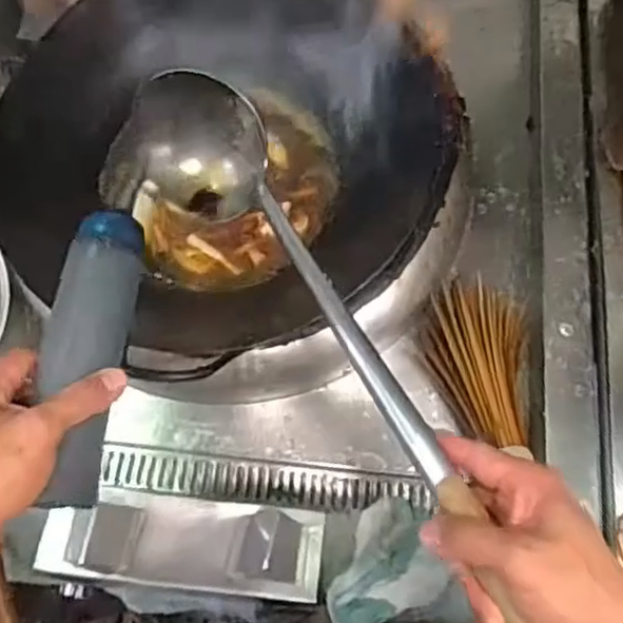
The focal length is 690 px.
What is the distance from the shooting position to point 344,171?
0.758m

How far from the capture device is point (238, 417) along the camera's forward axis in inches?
30.52

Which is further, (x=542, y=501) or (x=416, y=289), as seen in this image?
(x=416, y=289)

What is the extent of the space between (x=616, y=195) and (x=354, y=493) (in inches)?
17.11

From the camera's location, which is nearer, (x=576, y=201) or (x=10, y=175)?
(x=10, y=175)

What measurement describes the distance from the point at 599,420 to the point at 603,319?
0.104 meters

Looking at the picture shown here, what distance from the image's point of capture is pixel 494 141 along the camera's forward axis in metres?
0.895

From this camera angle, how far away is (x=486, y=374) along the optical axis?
0.705 m

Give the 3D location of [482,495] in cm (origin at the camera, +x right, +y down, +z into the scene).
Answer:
(11.0, 11.7, 44.5)

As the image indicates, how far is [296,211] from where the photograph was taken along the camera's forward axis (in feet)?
2.467

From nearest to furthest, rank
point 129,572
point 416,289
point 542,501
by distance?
point 542,501 → point 129,572 → point 416,289

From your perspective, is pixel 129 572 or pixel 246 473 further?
pixel 246 473

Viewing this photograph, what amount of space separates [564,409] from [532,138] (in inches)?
14.55

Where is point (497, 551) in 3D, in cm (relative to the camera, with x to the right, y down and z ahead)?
(10.2, 13.0, 38.2)

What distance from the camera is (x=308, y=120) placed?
77.8cm

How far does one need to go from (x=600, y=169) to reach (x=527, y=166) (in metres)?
0.116

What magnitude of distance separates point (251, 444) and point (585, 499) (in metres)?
0.346

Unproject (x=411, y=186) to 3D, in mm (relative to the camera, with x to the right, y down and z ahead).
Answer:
(104, -131, 698)

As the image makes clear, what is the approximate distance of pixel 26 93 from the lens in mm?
672

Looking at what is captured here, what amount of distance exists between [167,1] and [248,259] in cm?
27.7

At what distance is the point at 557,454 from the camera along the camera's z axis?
0.689 m

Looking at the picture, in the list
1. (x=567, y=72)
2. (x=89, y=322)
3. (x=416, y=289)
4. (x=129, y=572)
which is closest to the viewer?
(x=89, y=322)

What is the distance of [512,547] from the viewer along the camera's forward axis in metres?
0.377
